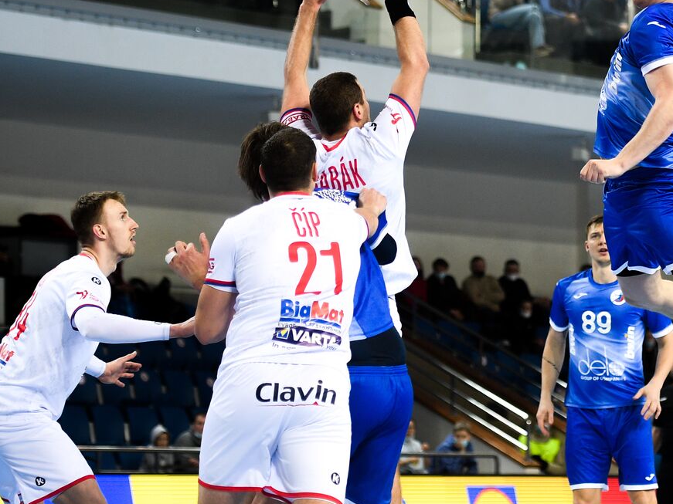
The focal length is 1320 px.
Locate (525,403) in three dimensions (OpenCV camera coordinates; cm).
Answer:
(252, 202, 1756)

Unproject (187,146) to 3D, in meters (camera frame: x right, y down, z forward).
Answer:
(-2.31, -1.64, 20.59)

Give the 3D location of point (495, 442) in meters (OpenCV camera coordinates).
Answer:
(2.04, 2.45, 16.85)

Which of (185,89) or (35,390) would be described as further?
(185,89)

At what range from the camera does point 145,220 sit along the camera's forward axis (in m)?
20.3

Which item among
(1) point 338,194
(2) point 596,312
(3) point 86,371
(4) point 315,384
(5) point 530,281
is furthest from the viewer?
(5) point 530,281

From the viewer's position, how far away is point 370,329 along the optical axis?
513cm

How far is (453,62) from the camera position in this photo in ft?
54.3

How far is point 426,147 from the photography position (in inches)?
799

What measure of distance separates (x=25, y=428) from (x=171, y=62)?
9848mm

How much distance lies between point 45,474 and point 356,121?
2.02m

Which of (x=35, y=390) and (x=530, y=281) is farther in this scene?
(x=530, y=281)

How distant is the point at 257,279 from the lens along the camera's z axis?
4526mm

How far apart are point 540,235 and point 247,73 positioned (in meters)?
9.43

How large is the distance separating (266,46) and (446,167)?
7364mm

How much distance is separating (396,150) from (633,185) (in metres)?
1.36

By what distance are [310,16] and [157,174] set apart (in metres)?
14.7

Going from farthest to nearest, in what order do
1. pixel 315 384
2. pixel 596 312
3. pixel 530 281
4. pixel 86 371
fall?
pixel 530 281 → pixel 596 312 → pixel 86 371 → pixel 315 384

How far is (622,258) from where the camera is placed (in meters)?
6.25

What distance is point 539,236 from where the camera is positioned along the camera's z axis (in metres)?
23.5

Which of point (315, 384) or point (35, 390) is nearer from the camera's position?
point (315, 384)

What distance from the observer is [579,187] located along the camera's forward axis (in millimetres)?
23574

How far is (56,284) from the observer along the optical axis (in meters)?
5.78
